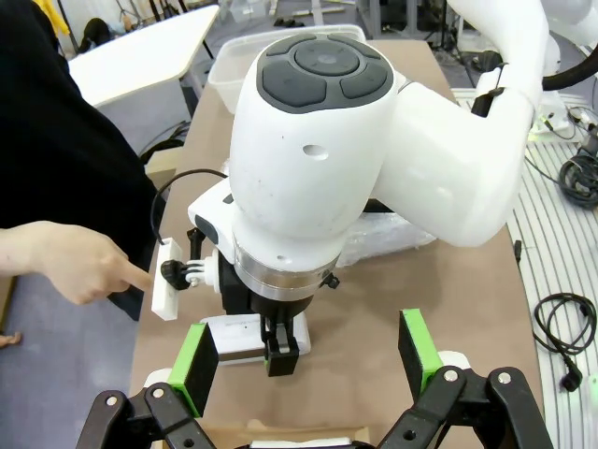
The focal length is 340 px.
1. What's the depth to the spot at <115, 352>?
around 143.1 cm
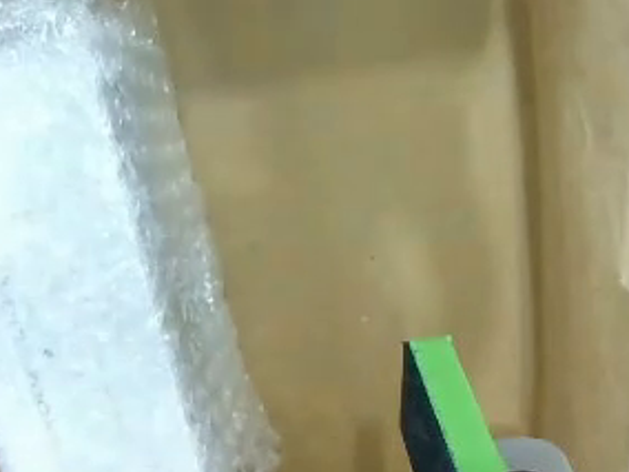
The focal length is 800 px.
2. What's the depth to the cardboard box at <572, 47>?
around 18.7 cm
